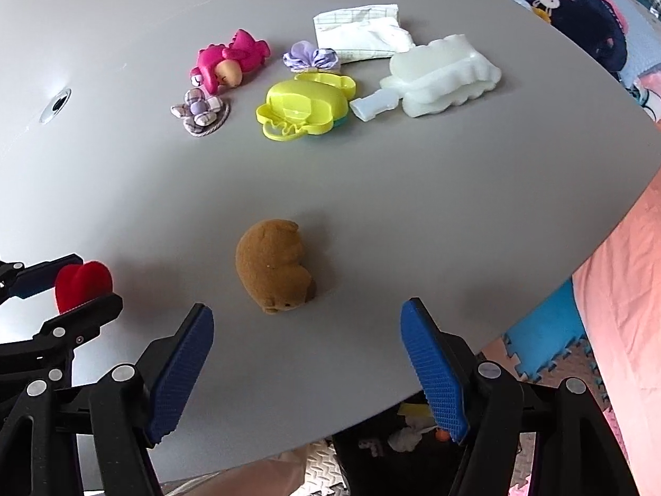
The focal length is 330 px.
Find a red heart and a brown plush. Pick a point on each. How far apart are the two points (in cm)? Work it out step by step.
Red heart: at (78, 284), depth ≈ 15.3 cm
Brown plush: at (269, 251), depth ≈ 15.4 cm
Difference in the image plane ≈ 11.7 cm
Depth difference = 15.4 - 15.3 = 0.1 cm
Distance = √(difference in the image plane² + depth difference²) = √(11.7² + 0.1²) = 11.7 cm
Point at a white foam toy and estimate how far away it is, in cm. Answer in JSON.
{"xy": [433, 76], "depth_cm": 18.2}
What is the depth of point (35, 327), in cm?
19.3
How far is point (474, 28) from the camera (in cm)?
24.2
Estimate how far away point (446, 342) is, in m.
0.09
